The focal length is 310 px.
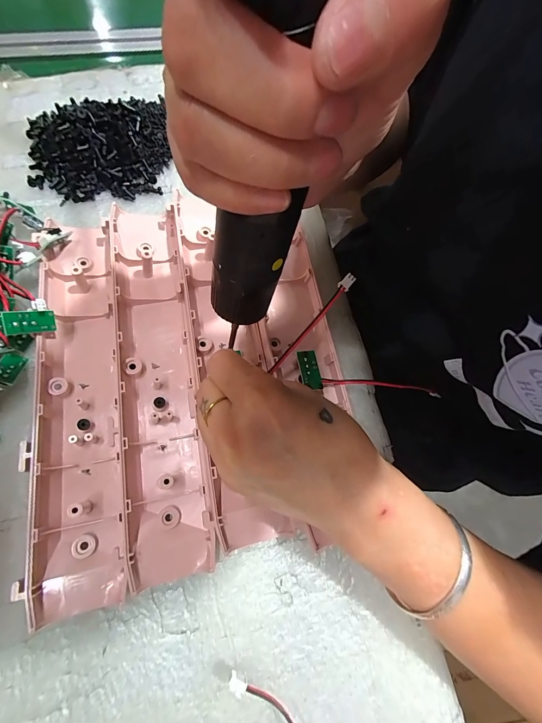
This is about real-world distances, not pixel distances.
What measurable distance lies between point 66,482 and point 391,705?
0.240 metres

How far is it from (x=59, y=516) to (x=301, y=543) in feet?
0.515

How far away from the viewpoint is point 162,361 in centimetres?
23.4

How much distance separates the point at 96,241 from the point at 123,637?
0.935 ft

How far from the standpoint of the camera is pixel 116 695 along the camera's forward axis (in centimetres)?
16.9

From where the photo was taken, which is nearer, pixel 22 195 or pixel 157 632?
pixel 157 632

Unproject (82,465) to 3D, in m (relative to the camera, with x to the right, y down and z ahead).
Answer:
(-0.129, 0.072, 0.204)

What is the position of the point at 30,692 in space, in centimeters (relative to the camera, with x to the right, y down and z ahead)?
(-13.7, 18.8, 16.7)

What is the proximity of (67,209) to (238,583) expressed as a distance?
0.335 meters

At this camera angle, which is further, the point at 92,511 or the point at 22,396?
the point at 22,396

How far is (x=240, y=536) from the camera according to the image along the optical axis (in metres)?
0.190

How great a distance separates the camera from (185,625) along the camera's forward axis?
7.17 inches

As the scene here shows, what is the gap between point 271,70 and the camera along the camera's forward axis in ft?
0.241

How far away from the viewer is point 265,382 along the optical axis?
139 mm

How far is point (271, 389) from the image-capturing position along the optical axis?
13.7 centimetres

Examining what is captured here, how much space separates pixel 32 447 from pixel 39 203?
225mm

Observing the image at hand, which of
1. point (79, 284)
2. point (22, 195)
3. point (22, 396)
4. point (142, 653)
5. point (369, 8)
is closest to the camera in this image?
point (369, 8)

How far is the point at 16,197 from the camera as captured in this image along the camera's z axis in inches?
10.84

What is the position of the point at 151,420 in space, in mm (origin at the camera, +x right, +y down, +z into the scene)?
(-86, 43, 218)

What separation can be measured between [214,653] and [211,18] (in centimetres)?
27.5

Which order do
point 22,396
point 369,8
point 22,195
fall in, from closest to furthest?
point 369,8, point 22,396, point 22,195

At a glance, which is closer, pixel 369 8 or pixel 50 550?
pixel 369 8
